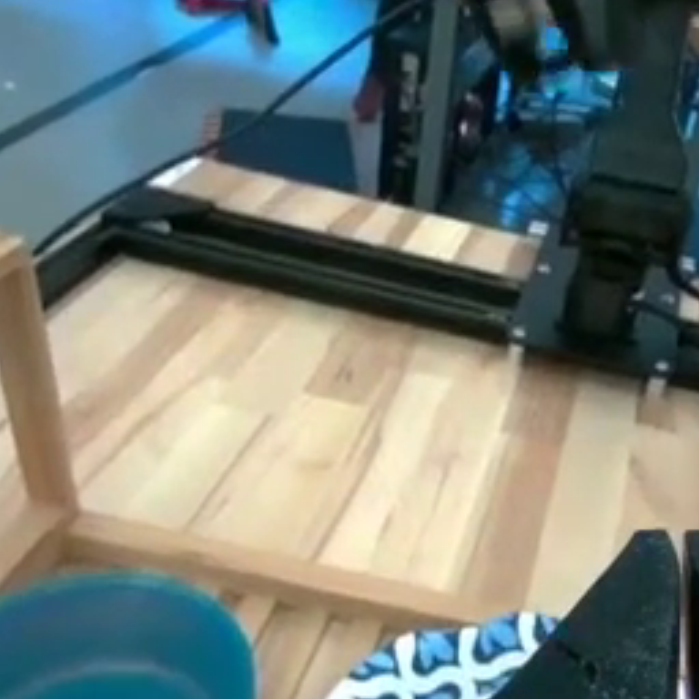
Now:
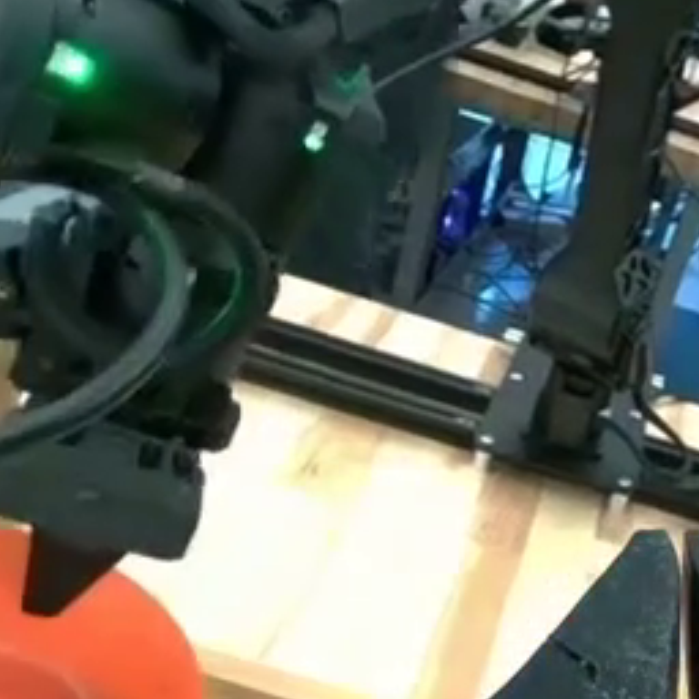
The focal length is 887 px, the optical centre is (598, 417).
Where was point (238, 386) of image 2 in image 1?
[262, 297]
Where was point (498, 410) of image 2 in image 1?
[528, 303]
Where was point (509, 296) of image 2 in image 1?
[532, 199]
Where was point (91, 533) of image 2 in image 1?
moved
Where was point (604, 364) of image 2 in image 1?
[632, 245]
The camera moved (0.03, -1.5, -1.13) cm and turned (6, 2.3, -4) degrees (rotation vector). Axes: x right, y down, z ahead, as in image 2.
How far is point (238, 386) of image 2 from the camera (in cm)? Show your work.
Same point in image 1: (262, 297)
Lens distortion: small
With the camera's turn undone = (262, 297) rotated by (-6, -2.3, 4) degrees = (230, 365)
Parallax in y = 365 - 386 = -21 px
Pixels from centre = 365 - 417 = -52 px
Depth = (focal length * move down - pixels from centre * move ahead) / parallax = (887 * (-1.5) - (-52) * (-1.13)) / (-21) = (-1330.5 - 58.76) / (-21) = -1389.26 / (-21) = 66.2 cm
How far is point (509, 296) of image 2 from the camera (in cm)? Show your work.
Same point in image 1: (532, 199)
Lens distortion: small
With the camera's turn undone = (532, 199) rotated by (-6, -2.3, 4) degrees = (510, 290)
Parallax in y = 290 - 296 = -6 px, too small to triangulate
Depth by eye ~ 269.3 cm
